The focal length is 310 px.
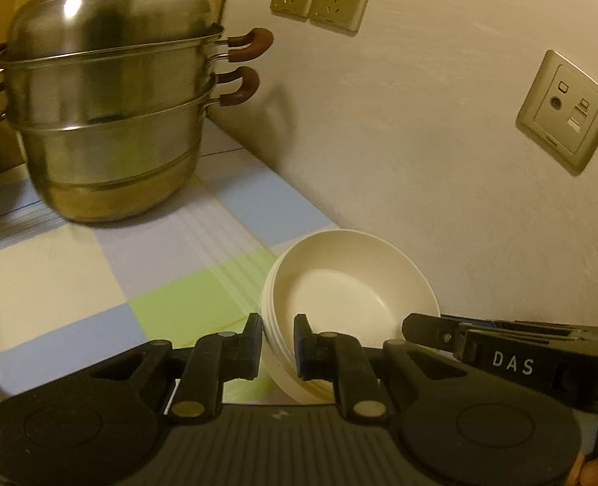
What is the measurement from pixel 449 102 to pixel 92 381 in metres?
0.358

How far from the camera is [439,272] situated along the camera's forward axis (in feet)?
1.179

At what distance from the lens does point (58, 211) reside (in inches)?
11.75

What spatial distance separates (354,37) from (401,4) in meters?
0.080

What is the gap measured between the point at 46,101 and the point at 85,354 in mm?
248

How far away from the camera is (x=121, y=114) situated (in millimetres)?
247

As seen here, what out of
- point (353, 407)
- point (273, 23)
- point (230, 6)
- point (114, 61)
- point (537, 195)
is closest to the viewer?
point (353, 407)

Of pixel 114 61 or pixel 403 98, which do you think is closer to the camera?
pixel 114 61

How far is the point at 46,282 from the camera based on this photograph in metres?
0.257

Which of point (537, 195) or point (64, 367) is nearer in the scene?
point (64, 367)

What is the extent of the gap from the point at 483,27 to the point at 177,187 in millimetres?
406

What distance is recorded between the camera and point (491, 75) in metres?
0.233

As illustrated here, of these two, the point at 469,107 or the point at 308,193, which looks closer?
the point at 469,107

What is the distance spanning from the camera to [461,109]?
27.4cm

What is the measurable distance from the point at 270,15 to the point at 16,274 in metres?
0.511

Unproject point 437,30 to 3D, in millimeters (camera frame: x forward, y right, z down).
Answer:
(251, 152, -226)

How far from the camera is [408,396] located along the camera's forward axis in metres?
0.070

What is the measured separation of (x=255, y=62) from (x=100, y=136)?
0.315m

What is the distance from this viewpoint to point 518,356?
102 millimetres

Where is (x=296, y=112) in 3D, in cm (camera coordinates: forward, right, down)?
(44.1, -0.2, -19.6)

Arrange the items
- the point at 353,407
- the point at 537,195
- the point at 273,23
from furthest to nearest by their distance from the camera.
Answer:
the point at 273,23
the point at 537,195
the point at 353,407

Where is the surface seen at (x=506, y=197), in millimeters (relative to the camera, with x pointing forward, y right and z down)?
(270, 217, -47)

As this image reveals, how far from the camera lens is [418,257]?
376 millimetres
